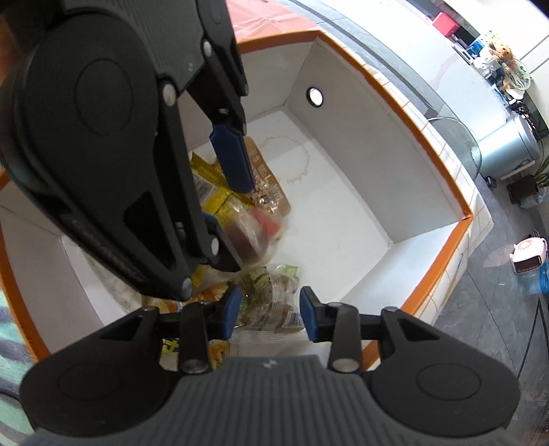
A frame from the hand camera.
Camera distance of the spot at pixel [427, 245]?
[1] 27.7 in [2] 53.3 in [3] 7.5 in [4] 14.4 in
[3]

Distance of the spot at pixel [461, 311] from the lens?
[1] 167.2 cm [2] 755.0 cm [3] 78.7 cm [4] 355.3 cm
[3]

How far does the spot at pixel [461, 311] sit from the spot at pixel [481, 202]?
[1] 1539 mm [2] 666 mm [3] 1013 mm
[2]

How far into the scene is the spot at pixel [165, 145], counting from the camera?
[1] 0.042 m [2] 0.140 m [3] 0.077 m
[3]

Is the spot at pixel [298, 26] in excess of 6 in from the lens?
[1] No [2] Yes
[2]

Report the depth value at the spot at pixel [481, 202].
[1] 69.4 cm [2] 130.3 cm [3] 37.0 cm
[3]

